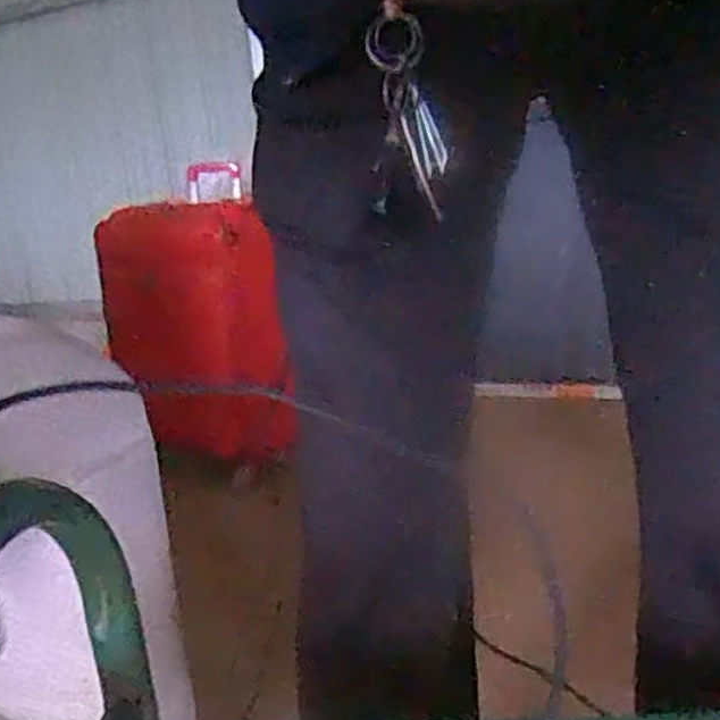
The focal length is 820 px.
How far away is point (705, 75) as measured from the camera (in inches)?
21.24

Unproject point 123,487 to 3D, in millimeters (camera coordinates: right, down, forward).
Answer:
(-196, 106, 676)

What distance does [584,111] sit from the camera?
576mm

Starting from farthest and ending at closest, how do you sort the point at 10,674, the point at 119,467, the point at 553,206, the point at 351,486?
the point at 119,467 > the point at 553,206 > the point at 351,486 > the point at 10,674

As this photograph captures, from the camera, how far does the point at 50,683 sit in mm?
301

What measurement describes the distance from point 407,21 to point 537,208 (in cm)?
18.0

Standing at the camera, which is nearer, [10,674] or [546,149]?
[10,674]

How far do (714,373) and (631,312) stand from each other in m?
0.069

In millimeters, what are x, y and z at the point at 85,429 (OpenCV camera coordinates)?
(-218, 56, 650)

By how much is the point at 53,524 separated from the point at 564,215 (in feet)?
1.367

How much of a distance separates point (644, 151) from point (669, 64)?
2.25 inches

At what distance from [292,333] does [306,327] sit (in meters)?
0.010

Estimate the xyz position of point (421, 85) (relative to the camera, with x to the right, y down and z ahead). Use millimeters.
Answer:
(36, -159, 480)

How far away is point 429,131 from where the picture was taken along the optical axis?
48.7cm

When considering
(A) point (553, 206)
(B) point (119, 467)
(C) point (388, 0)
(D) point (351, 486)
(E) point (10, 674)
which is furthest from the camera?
(B) point (119, 467)

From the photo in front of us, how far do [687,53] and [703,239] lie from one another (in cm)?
12.1

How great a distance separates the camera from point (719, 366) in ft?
1.792

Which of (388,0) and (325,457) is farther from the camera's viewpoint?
(325,457)

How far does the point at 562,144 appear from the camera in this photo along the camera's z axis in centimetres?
58.3

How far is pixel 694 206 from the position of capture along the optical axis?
55.4 cm

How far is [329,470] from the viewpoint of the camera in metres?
0.544

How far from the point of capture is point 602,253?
58.4 cm

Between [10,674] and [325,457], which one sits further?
[325,457]
